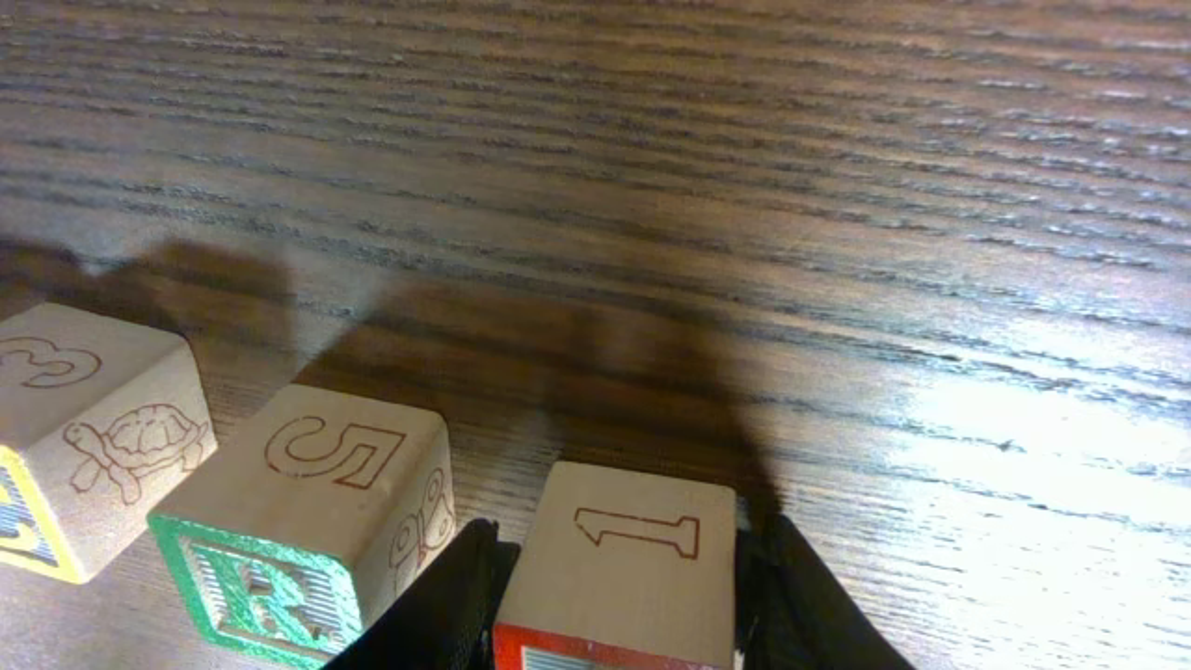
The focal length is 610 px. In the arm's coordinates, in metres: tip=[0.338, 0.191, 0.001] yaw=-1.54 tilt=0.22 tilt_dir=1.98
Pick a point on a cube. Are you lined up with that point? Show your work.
Cube: at (105, 421)
Where the gripper would land: (601, 508)
Gap right in the picture ≈ -0.074 m
Gap up in the picture ≈ 0.020 m
Picture right, in the arm's axes = (cos(yaw), sin(yaw)) = (cos(-1.54), sin(-1.54)) = (0.031, -1.000)
Picture up, in the arm's axes = (-sin(yaw), cos(yaw)) = (1.000, 0.031)
Move = gap right × picture right + gap up × picture up = -0.074 × (0.031, -1.000) + 0.020 × (1.000, 0.031) = (0.018, 0.075) m
Goal = tip + move = (0.338, 0.191) + (0.018, 0.075) = (0.356, 0.266) m
Length of the move = √(0.018² + 0.075²) = 0.077 m
Lined up (within 0.02 m)? 0.077 ≥ 0.02, so no
